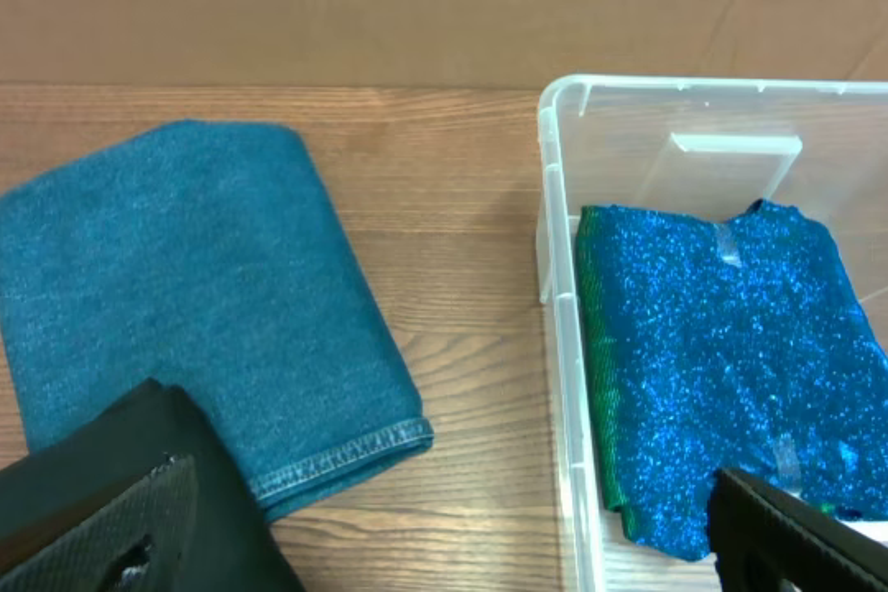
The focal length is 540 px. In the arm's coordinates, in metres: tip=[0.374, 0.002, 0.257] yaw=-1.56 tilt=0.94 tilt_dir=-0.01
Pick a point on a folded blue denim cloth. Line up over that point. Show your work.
Folded blue denim cloth: pixel (185, 296)
Going straight down, the gripper lands at: (436, 552)
Error right in the picture ≈ -0.166 m
Error up in the picture ≈ 0.147 m
Picture right, in the arm's axes = (cos(yaw), sin(yaw)) = (cos(-1.56), sin(-1.56)) = (0.011, -1.000)
Picture up, in the arm's axes = (-sin(yaw), cos(yaw)) = (1.000, 0.011)
Move = error right × picture right + error up × picture up = -0.166 × (0.011, -1.000) + 0.147 × (1.000, 0.011) = (0.145, 0.168) m
Target = tip + move = (0.374, 0.002) + (0.145, 0.168) = (0.519, 0.170) m
Distance to move = √(0.145² + 0.168²) = 0.222 m
Lined up to begin with (within 0.02 m)? 0.222 ≥ 0.02, so no
